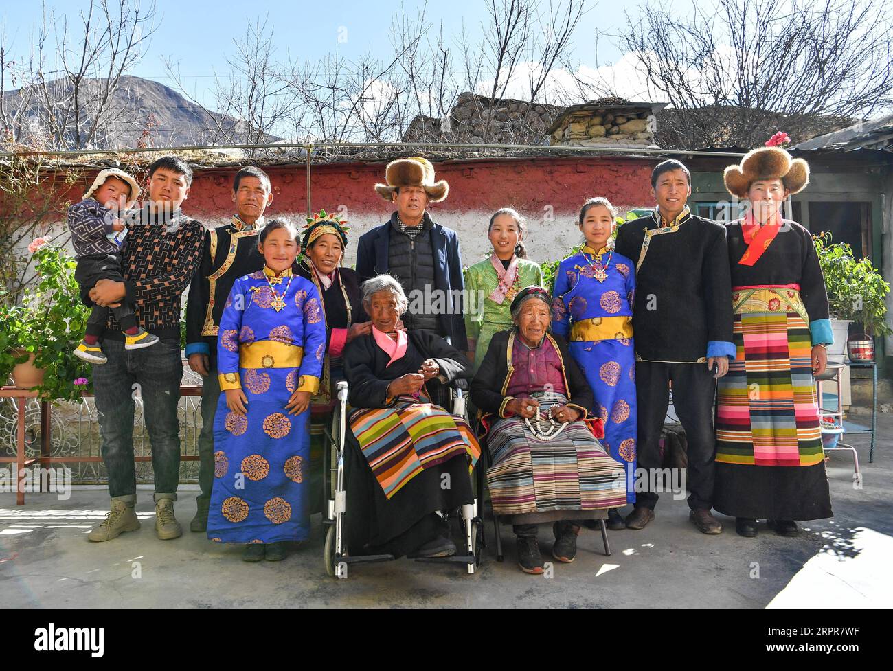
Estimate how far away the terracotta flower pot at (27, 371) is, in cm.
480.9
